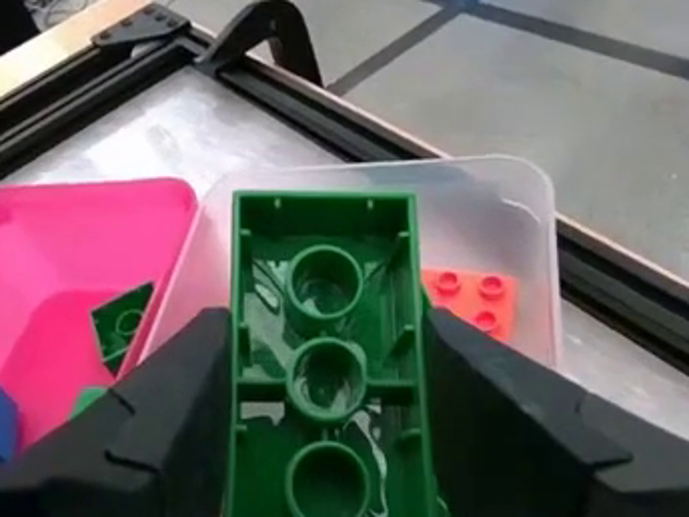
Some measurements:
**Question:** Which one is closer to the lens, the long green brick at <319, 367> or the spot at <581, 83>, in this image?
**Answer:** long green brick at <319, 367>

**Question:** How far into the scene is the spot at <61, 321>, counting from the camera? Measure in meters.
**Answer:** 0.314

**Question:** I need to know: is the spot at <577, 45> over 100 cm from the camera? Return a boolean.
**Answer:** True

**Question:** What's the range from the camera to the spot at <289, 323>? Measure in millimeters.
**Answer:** 115

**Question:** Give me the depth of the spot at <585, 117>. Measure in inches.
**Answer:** 64.4

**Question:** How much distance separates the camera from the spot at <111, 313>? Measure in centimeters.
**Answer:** 28.4

